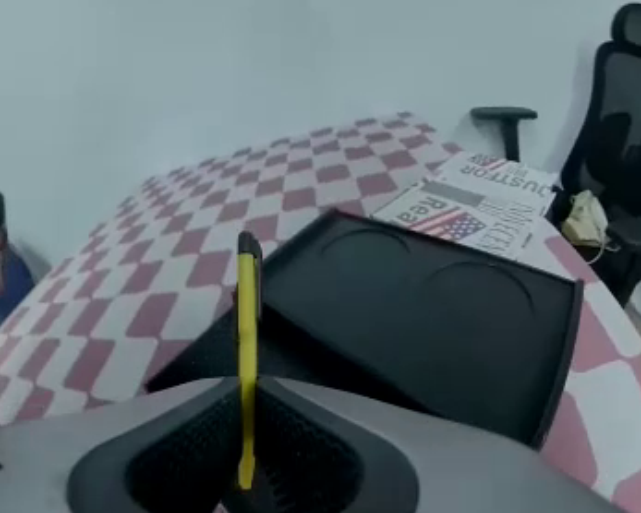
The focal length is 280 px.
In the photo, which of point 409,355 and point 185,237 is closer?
point 409,355

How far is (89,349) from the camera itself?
29.8cm

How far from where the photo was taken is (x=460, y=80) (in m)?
0.80

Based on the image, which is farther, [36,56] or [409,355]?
[36,56]

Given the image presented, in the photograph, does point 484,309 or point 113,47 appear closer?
point 484,309

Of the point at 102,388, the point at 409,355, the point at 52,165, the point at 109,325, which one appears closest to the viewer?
the point at 409,355

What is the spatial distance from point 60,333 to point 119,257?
0.679ft

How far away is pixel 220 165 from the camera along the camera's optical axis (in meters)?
0.82

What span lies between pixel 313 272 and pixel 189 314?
0.19 metres

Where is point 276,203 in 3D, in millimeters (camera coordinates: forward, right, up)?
(526, -83, 102)

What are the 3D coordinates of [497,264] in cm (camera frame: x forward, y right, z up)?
(21.8, 14.4, -0.8)

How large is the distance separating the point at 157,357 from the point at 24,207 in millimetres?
1574

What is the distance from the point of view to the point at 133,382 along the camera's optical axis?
0.26 meters

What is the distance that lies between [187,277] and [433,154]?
530 millimetres

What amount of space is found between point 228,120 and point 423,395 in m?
0.94

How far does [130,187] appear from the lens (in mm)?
951

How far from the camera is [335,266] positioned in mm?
258

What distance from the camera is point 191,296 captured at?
36.0 centimetres

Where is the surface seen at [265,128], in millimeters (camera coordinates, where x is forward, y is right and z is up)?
(866, -172, 431)

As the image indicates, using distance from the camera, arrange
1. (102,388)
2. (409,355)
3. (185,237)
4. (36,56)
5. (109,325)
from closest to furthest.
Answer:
(409,355)
(102,388)
(109,325)
(185,237)
(36,56)

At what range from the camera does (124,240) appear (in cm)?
54.0

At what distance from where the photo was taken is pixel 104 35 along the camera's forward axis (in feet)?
1.93

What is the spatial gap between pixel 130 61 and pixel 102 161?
0.43 m
